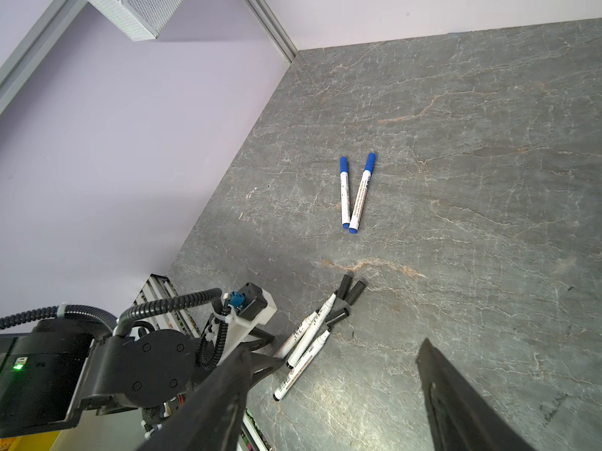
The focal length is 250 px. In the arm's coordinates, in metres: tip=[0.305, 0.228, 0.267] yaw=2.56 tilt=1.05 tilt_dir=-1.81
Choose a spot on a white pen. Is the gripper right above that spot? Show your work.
White pen: at (316, 346)
Going straight down, the gripper lands at: (443, 360)
Gap right in the picture ≈ -0.168 m
Gap up in the picture ≈ 0.017 m
Picture right, in the arm's axes = (cos(yaw), sin(yaw)) = (cos(2.56), sin(2.56)) = (-0.836, 0.549)
Picture up, in the arm's axes = (-sin(yaw), cos(yaw)) = (-0.549, -0.836)
Move = gap right * picture right + gap up * picture up = -0.168 * (-0.836, 0.549) + 0.017 * (-0.549, -0.836) = (0.131, -0.106) m
Target = tip + move = (0.305, 0.228) + (0.131, -0.106) = (0.436, 0.122) m
Length of the move = sqrt(0.131^2 + (-0.106)^2) = 0.169 m
Lined up (within 0.02 m)? 0.169 >= 0.02, so no
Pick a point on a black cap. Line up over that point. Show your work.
Black cap: at (361, 284)
Going straight down, the gripper lands at: (443, 360)
Gap right in the picture ≈ -0.091 m
Gap up in the picture ≈ 0.092 m
Picture right, in the arm's axes = (cos(yaw), sin(yaw)) = (cos(2.56), sin(2.56)) = (-0.836, 0.549)
Picture up, in the arm's axes = (-sin(yaw), cos(yaw)) = (-0.549, -0.836)
Move = gap right * picture right + gap up * picture up = -0.091 * (-0.836, 0.549) + 0.092 * (-0.549, -0.836) = (0.026, -0.127) m
Target = tip + move = (0.305, 0.228) + (0.026, -0.127) = (0.331, 0.101) m
Length of the move = sqrt(0.026^2 + (-0.127)^2) = 0.130 m
Lined up before moving (within 0.02 m)? 0.130 >= 0.02, so no
